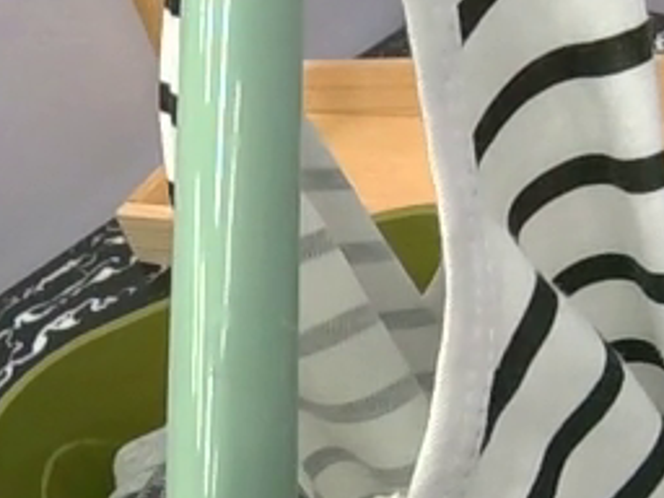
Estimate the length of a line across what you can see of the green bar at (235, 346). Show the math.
Real size ~ 1.1 cm
Edge pixels: (171, 346), (296, 347)
Size in pixels = sqrt((296 - 171)**2 + (347 - 346)**2) = 125 px
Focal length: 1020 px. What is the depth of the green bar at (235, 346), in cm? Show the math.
Depth = focal length * real size / size in pixels = 1020 * 1.1 / 125 = 9.0 cm
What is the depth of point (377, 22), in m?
1.03
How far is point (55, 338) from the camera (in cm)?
82.1
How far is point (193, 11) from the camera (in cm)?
8.9
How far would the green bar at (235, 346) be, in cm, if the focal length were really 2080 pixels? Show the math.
Depth = focal length * real size / size in pixels = 2080 * 1.1 / 125 = 18.3 cm
